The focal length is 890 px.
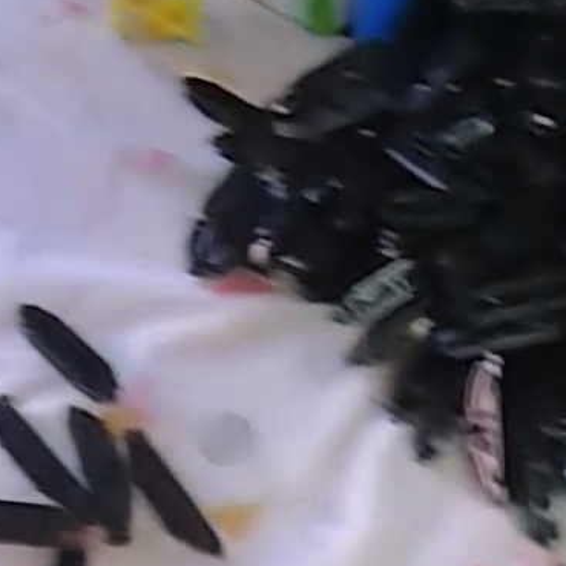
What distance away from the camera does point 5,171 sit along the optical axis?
1.986 ft

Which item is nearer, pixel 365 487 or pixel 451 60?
pixel 365 487

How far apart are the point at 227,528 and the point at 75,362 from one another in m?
0.127

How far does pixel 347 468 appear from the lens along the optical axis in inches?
19.08

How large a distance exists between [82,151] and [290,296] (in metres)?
0.192

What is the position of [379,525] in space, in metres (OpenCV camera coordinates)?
(0.051, 0.127, 0.468)

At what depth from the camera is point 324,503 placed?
47.3cm

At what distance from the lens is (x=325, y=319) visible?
1.764 feet

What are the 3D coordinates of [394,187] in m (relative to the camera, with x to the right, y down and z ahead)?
(0.069, -0.058, 0.544)

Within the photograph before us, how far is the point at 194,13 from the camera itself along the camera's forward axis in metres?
0.653

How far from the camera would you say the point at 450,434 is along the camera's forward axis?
0.493m

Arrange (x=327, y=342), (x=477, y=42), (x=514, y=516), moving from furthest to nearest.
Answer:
(x=477, y=42), (x=327, y=342), (x=514, y=516)

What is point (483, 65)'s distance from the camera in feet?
1.889

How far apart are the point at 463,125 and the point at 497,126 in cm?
2.5

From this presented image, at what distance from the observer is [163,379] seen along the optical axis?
1.658 ft

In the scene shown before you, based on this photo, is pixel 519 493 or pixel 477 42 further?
pixel 477 42

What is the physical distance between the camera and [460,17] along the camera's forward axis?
609mm

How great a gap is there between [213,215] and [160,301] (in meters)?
0.061

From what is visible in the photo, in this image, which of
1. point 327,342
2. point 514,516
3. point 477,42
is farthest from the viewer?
point 477,42

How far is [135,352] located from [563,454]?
0.242 metres

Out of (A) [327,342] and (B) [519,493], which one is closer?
(B) [519,493]

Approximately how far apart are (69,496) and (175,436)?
63mm

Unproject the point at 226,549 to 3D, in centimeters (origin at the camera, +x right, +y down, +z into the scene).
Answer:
(-2.9, 13.6, 45.6)
